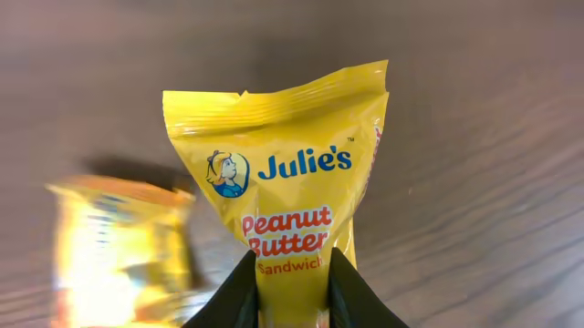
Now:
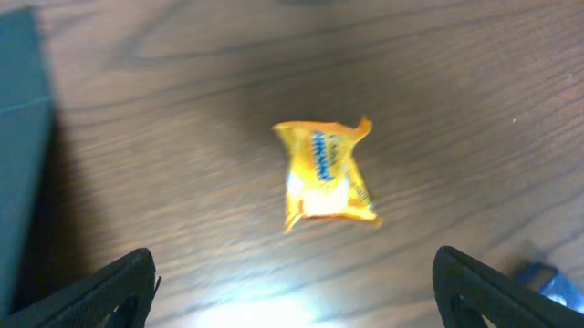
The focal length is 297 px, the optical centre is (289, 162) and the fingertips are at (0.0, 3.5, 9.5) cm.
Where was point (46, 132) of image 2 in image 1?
out of view
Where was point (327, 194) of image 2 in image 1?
[105, 301]
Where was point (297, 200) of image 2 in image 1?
[67, 304]
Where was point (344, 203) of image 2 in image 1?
[127, 316]
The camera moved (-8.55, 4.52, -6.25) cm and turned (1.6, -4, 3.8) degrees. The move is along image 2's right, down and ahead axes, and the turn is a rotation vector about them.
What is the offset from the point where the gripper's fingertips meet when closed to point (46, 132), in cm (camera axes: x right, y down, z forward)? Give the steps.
Match in image 1: out of view, so can't triangulate
Depth ≈ 20.6 cm
Right of the camera ≈ -17.1 cm
Down from the camera ≈ -2.1 cm
From the fingertips = (right, down, depth) - fingertips = (-17.1, -2.1, 20.6) - (0.0, 3.5, 9.5) = (-17.1, -5.6, 11.1) cm
Between the fingers? no
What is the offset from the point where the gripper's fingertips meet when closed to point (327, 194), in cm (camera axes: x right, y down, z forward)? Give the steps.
Match in image 1: (105, 301)
Lens distortion: small
Corrected for the turn = (105, 301) rotated by (-1.6, 4, -3.8) degrees = (140, 317)
Parallax in x = 140 - 327 = -187 px
Pixels from centre = 140 - 289 = -149 px
Depth = (focal length · move right - pixels from centre · move ahead) / parallax = (297 · (-8.55) - (-149) · (-6.25)) / (-187) = (-2539.35 - 931.25) / (-187) = -3470.6 / (-187) = 18.6 cm
Right of the camera = (x - centre x) · depth / focal length = (327 - 289) · 18.6 / 297 = 2.4 cm
Down from the camera = (y - centre y) · depth / focal length = (194 - 162) · 18.6 / 297 = 2.0 cm
From the fingertips = (right, down, depth) - fingertips = (2.4, 2.0, 18.6) - (0.0, 3.5, 9.5) = (2.4, -1.5, 9.1) cm
Between the fingers? no
